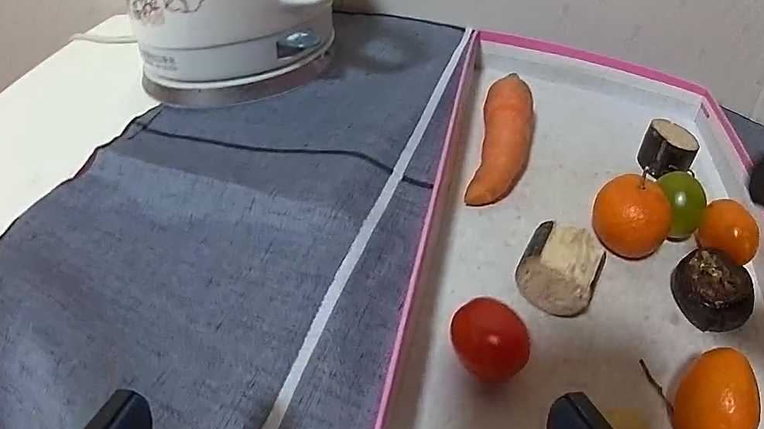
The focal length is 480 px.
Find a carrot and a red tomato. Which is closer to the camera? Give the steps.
Carrot: pixel (502, 149), depth ≈ 22.8 cm
Red tomato: pixel (489, 340), depth ≈ 15.1 cm
Compare the depths: 15.1 < 22.8
Closer to the camera: red tomato
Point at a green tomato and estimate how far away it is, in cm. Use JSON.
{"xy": [684, 202], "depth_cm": 19.0}
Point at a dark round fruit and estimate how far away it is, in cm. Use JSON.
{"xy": [712, 290], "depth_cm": 16.1}
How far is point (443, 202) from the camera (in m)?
0.220
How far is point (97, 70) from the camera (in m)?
0.364
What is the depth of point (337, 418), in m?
0.157
